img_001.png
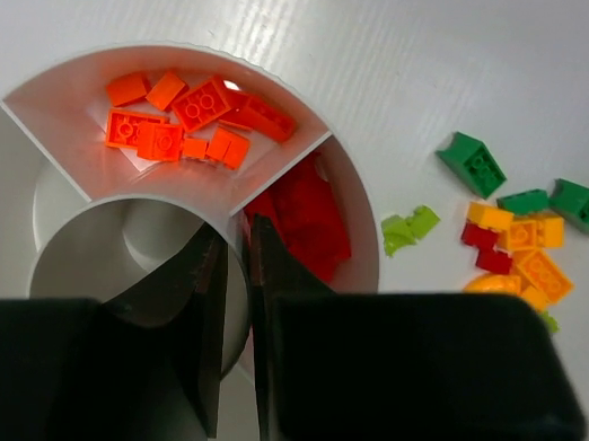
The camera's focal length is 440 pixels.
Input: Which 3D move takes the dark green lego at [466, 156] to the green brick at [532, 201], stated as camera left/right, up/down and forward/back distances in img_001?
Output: right by 4.2 cm, down by 2.4 cm, forward by 1.5 cm
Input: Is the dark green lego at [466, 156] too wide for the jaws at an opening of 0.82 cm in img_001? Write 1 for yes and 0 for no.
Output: 1
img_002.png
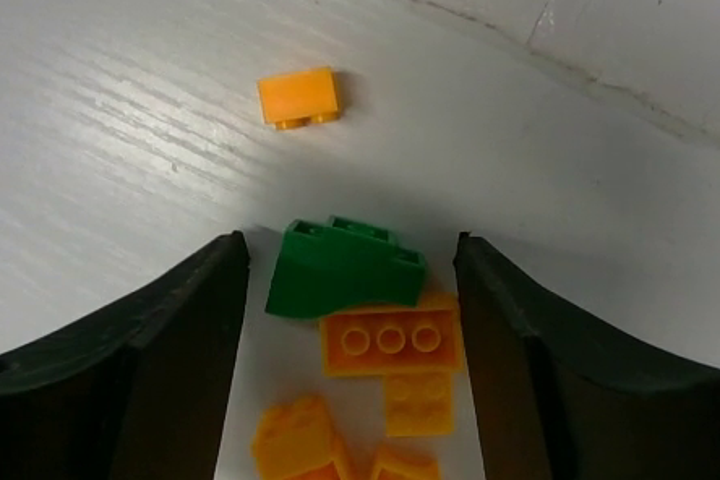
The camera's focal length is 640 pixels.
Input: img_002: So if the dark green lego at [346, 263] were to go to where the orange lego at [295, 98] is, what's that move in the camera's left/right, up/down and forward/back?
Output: left by 1.1 cm, up by 3.6 cm, back by 0.3 cm
